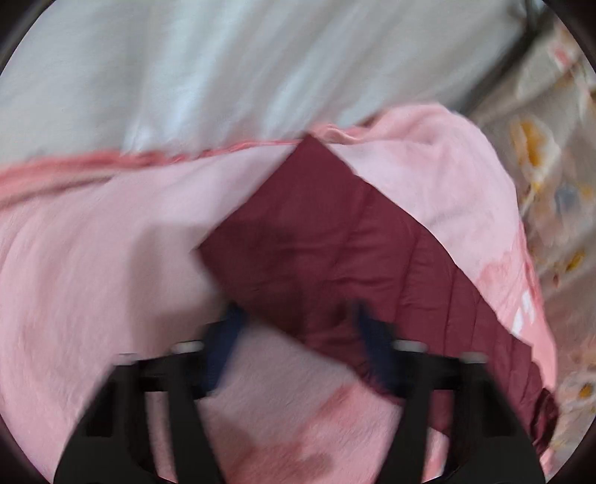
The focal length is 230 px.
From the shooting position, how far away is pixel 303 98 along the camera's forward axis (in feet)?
0.602

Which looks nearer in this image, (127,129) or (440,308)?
(127,129)

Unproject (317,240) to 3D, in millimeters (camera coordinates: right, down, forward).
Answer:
(11, -1, 130)

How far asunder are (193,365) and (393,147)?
0.268m

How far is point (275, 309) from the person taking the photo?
111 millimetres

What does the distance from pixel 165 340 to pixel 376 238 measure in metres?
0.141

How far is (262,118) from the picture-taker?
184mm

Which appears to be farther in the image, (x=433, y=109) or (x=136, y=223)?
(x=433, y=109)

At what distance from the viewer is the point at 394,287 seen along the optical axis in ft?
0.470

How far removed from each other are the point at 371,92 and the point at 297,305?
0.240 m

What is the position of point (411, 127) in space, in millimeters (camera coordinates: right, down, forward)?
(149, -151, 248)

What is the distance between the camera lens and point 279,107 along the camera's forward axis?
0.181m

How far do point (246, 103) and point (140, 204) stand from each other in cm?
11.5

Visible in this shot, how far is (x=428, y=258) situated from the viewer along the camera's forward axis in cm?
16.7

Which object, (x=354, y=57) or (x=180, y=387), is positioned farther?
(x=354, y=57)

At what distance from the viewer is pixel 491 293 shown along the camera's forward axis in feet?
0.666

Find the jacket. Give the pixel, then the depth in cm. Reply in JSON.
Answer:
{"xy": [317, 231], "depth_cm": 13.2}

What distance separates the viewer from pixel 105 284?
0.088m
